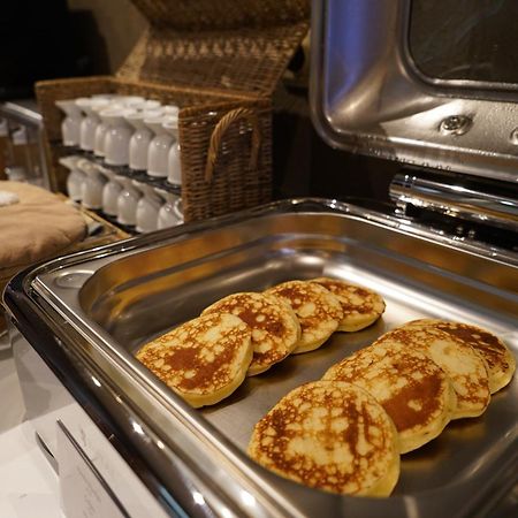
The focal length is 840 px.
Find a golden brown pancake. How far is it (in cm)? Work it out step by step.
Pixel: (329, 440)
Endpoints: (258, 423), (398, 457)
Size in the image = sqrt((398 - 258)^2 + (457 - 423)^2) = 144 px
True size ≈ 9.9 cm
Distance = focal length * true size / size in the image = 840 * 9.9 / 144 = 57.8 cm
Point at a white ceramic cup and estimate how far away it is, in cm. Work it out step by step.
Pixel: (173, 154)
Endpoints: (172, 120), (175, 184)
Size in the image = sqrt((175 - 172)^2 + (184 - 120)^2) = 64 px
True size ≈ 7.5 cm
Distance = focal length * true size / size in the image = 840 * 7.5 / 64 = 98.4 cm
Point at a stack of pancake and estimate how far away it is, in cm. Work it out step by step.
Pixel: (382, 405)
Endpoints: (265, 465), (502, 343)
Size in the image = sqrt((502 - 265)^2 + (465 - 343)^2) = 267 px
True size ≈ 19.1 cm
Distance = focal length * true size / size in the image = 840 * 19.1 / 267 = 60.1 cm
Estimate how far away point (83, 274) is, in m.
0.71
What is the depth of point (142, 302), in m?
0.76
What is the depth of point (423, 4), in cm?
80.2
